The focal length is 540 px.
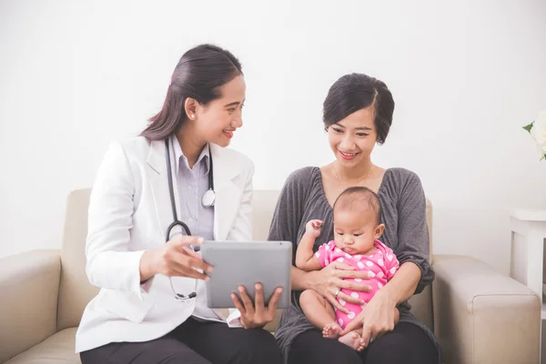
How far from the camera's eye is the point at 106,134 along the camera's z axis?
2.47 metres

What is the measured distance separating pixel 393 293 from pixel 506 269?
104cm

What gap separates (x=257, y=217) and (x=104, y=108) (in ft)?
3.02

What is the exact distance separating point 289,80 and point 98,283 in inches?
52.9

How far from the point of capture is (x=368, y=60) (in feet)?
7.80

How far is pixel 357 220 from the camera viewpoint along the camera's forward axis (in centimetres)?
161

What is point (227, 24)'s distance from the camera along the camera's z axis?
243 cm

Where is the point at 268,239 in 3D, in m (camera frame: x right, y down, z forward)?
(-0.01, 0.20, 1.83)

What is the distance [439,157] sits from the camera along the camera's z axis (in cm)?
237

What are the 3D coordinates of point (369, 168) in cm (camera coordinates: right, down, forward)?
(34, -5, 190)

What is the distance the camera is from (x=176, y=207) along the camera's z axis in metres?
1.53

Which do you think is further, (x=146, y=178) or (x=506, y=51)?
(x=506, y=51)

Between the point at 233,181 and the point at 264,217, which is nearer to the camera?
the point at 233,181

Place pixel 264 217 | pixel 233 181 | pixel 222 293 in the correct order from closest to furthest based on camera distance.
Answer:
1. pixel 222 293
2. pixel 233 181
3. pixel 264 217

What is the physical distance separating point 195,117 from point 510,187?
1494 millimetres

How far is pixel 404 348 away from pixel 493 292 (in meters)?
0.35

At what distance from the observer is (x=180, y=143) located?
1668 mm

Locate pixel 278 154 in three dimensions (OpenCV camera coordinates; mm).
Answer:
(27, -125, 2418)

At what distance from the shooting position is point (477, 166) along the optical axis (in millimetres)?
2359

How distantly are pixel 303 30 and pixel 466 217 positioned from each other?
1.10m

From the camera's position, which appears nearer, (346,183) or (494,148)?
(346,183)

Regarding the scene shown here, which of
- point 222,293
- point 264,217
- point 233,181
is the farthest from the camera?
point 264,217

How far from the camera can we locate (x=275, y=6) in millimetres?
2408
